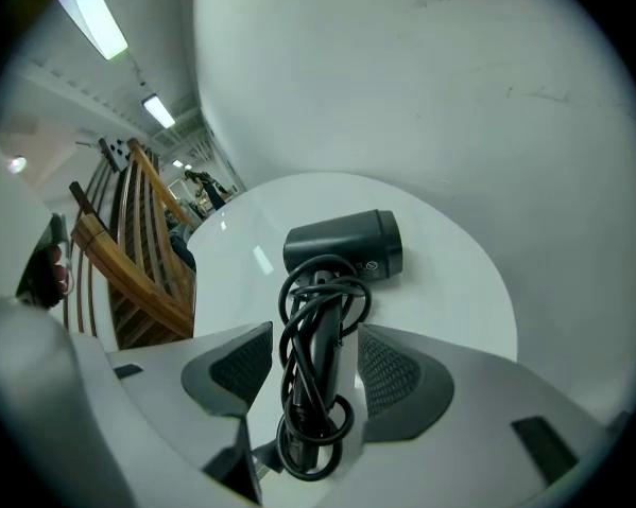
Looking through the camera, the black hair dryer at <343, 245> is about 14.9 cm away.
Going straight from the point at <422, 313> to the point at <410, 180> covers 30.3 cm.
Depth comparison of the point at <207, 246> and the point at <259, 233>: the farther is the point at <207, 246>.
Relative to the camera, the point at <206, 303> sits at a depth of 27.9 cm.
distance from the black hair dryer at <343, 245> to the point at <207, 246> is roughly 54.9 cm
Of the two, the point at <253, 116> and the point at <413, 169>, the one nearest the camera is the point at <413, 169>.
